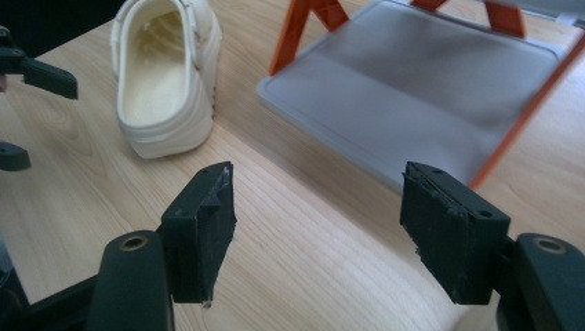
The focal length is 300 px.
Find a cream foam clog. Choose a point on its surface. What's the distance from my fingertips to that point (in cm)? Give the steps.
Where the fingertips would meet: pixel (315, 182), depth ≈ 11.2 cm
Cream foam clog: pixel (164, 31), depth ≈ 40.5 cm
Ahead = object depth − fingertip depth = 40.5 − 11.2 = 29.3 cm
Right of the fingertips ≈ -18.2 cm
Down from the fingertips ≈ -18.9 cm
Distance = √(ahead² + right² + down²) = √(29.3² + (-18.2)² + (-18.9)²) = 39.3 cm
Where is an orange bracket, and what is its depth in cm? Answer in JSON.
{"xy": [335, 19], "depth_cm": 37.9}
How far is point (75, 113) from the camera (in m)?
0.366
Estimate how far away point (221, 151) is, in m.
0.306
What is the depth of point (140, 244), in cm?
6.6
